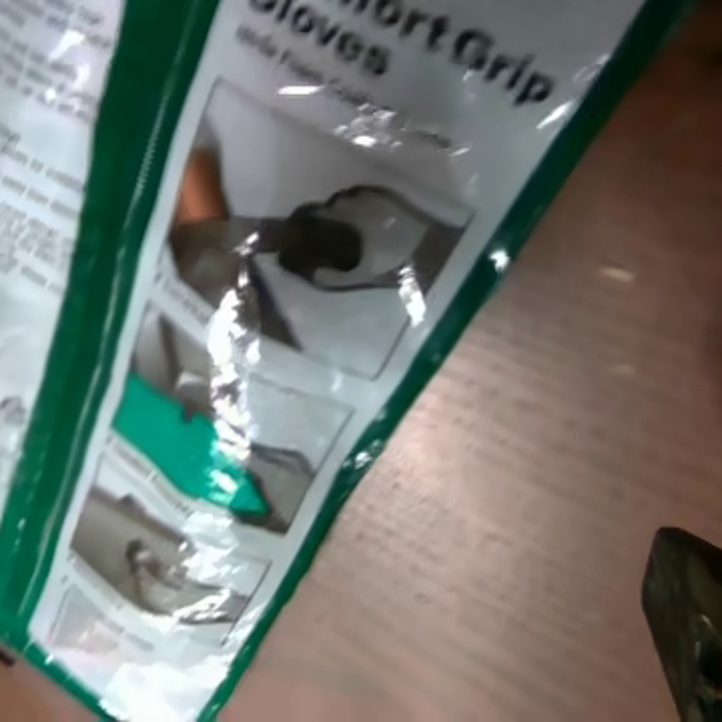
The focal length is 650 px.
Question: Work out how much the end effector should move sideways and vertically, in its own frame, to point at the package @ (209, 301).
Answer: 19 millimetres to the left, 27 millimetres up

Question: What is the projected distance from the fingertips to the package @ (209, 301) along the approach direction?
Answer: 51 millimetres

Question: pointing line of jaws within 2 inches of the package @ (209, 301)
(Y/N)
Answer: Y

